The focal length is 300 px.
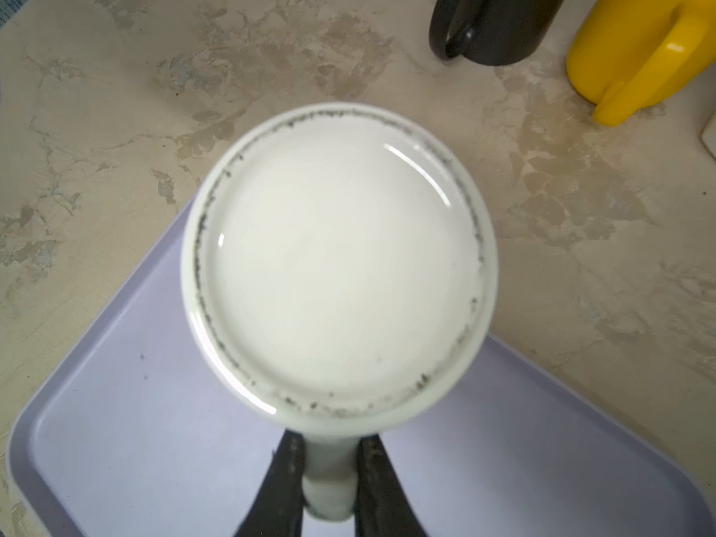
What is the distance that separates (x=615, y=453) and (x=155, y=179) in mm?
384

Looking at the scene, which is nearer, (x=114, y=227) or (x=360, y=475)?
(x=360, y=475)

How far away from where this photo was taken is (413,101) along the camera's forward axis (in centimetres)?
26.4

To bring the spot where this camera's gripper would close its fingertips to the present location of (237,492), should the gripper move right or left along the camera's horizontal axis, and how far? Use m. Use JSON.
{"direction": "left", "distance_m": 0.070}

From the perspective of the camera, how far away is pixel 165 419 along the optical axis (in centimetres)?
20.5

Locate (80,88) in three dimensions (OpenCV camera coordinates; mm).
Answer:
(-289, -176, 286)

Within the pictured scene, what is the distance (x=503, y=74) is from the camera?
0.873 ft

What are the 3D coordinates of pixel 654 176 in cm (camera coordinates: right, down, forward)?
(21.3, -6.3, 24.0)

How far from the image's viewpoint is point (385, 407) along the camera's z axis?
0.225 ft

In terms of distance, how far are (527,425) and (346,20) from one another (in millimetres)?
348

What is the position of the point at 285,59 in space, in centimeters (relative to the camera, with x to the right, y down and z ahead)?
(-7.0, -18.7, 28.1)

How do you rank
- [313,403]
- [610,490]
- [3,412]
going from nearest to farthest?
[313,403], [610,490], [3,412]

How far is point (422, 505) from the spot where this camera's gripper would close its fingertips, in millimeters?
139

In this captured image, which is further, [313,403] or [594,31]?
[594,31]

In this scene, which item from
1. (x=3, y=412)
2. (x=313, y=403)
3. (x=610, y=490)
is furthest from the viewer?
(x=3, y=412)

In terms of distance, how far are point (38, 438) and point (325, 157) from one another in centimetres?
29.9

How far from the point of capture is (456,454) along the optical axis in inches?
7.78

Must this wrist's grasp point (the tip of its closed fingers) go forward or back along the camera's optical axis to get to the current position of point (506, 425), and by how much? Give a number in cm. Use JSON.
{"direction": "forward", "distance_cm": 10.6}

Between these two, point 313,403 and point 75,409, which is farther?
point 75,409

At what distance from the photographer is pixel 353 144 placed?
77mm

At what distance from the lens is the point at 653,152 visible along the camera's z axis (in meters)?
0.244

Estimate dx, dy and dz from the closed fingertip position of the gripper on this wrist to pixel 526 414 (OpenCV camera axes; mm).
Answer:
(115, 37, 108)

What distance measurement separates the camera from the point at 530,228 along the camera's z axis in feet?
0.766

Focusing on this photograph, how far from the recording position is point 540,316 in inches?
8.61

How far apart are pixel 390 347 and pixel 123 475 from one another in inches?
9.57

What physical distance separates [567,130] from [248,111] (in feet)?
0.873

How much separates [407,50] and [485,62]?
68 mm
